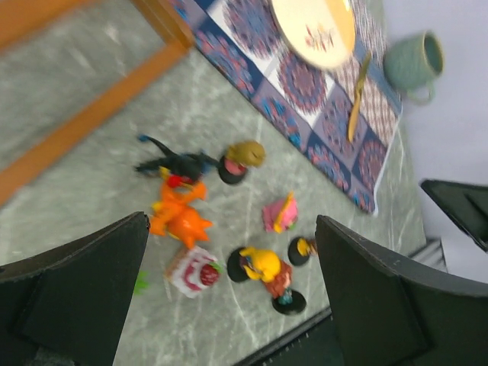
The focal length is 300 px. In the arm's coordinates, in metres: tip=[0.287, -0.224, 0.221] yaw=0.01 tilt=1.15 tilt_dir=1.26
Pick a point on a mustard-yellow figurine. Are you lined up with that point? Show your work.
Mustard-yellow figurine: pixel (248, 263)
Going straight down, the gripper lands at: (126, 226)
Error right in the image ≈ 0.144 m
Error up in the image ≈ -0.042 m
Image right, in the arm's axes = (cos(yaw), sin(yaw)) = (cos(0.01), sin(0.01)) = (1.000, 0.010)
Image up, in the arm's axes = (-sin(yaw), cos(yaw)) = (-0.010, 1.000)
Move = error right × image right + error up × image up = 0.144 × (1.000, 0.010) + (-0.042) × (-0.010, 1.000) = (0.144, -0.041) m
New position = tip + move = (0.287, -0.224) + (0.144, -0.041) = (0.431, -0.265) m
Length of the move = √(0.144² + (-0.041)²) = 0.150 m
Lined up (within 0.02 m)? 0.150 ≥ 0.02, so no
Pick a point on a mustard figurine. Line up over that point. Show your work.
Mustard figurine: pixel (246, 154)
Going straight down, the gripper lands at: (126, 226)
Error right in the image ≈ 0.116 m
Error up in the image ≈ 0.086 m
Image right, in the arm's axes = (cos(yaw), sin(yaw)) = (cos(0.01), sin(0.01)) = (1.000, 0.010)
Image up, in the arm's axes = (-sin(yaw), cos(yaw)) = (-0.010, 1.000)
Move = error right × image right + error up × image up = 0.116 × (1.000, 0.010) + 0.086 × (-0.010, 1.000) = (0.115, 0.087) m
New position = tip + move = (0.287, -0.224) + (0.115, 0.087) = (0.402, -0.137) m
Length of the move = √(0.115² + 0.087²) = 0.144 m
Lined up to begin with (within 0.02 m)? 0.144 ≥ 0.02, so no
